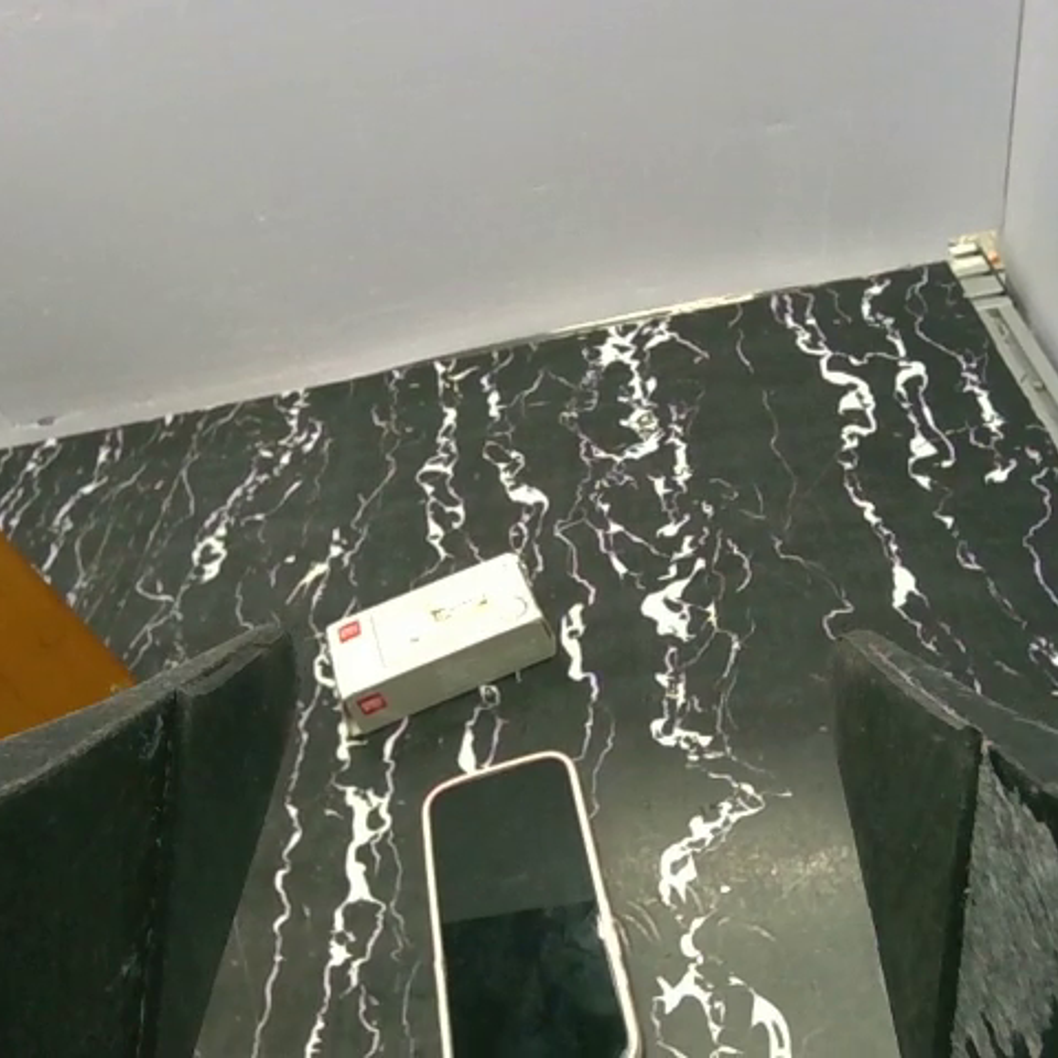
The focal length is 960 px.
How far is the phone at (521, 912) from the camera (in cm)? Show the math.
Real span ≈ 7.7 cm
Edge pixels: (434, 922), (607, 903)
Apparent span = sqrt((607 - 434)^2 + (922 - 903)^2) = 174 px
Depth = focal length * real span / apparent span = 960 * 7.7 / 174 = 42.5 cm
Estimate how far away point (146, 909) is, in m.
0.102
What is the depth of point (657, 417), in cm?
63.8
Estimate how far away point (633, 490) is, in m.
0.595
